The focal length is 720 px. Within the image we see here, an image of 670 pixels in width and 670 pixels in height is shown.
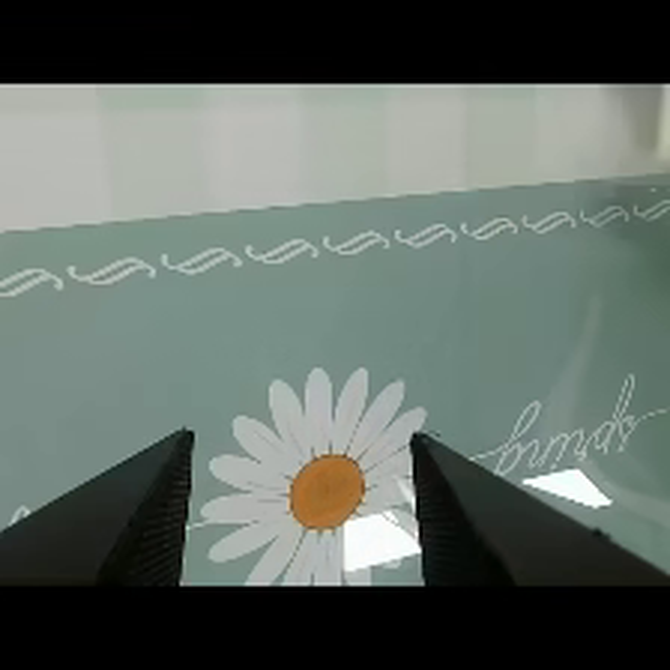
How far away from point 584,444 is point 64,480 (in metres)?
0.267

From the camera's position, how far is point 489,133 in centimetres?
32.7

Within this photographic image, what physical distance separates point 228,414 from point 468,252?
134 mm

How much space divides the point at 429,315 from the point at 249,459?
0.105 metres

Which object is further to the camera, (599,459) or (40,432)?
(599,459)

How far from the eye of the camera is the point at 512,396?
0.363m

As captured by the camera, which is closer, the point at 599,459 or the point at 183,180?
the point at 183,180

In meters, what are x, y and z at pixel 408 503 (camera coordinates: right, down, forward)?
(0.047, 0.077, 0.351)

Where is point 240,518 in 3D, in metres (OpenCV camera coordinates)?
(-0.031, 0.076, 0.316)

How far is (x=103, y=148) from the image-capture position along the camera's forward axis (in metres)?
0.263

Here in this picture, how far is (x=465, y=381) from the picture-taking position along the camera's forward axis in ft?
1.148

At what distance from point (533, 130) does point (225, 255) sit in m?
0.160

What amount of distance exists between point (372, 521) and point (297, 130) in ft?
0.602

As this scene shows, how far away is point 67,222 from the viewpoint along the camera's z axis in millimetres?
264

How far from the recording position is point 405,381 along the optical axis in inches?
13.25

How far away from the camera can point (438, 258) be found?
1.082ft

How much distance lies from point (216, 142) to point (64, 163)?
58 millimetres

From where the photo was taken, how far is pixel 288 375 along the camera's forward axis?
1.023 ft

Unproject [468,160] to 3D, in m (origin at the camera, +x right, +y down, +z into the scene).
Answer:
(0.071, -0.085, 0.326)

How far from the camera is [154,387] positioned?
0.947 feet
